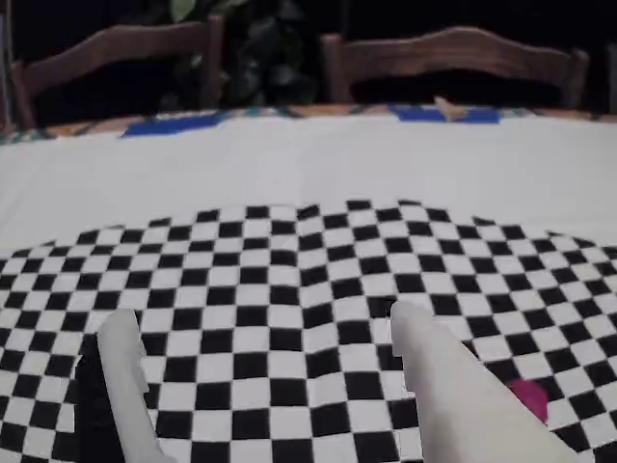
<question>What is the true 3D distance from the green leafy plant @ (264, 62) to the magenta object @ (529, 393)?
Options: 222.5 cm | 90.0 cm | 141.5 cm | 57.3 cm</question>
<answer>90.0 cm</answer>
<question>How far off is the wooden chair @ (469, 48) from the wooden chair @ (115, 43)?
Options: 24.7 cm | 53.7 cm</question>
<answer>53.7 cm</answer>
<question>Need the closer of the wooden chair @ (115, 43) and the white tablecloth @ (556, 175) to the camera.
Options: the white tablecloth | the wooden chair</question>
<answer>the white tablecloth</answer>
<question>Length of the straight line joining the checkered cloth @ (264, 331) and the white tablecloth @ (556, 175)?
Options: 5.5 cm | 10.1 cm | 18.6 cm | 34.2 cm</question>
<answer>34.2 cm</answer>
